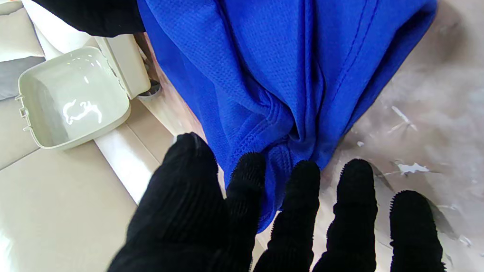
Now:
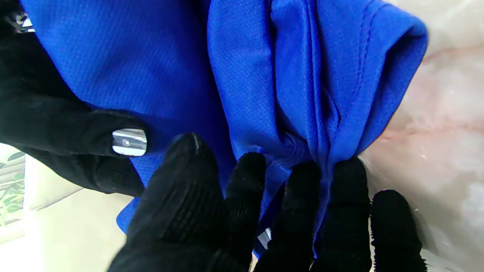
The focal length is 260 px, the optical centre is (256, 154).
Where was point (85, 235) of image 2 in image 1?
[43, 196]
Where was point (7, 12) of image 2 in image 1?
out of view
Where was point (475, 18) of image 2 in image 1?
out of view
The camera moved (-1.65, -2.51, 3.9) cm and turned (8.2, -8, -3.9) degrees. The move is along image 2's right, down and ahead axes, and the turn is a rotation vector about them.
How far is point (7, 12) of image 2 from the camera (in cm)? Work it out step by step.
In image 1: out of view, so can't triangulate
Depth ≈ 14.1 cm
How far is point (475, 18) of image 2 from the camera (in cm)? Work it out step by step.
In image 1: out of view, so can't triangulate
Depth ≈ 7.4 cm
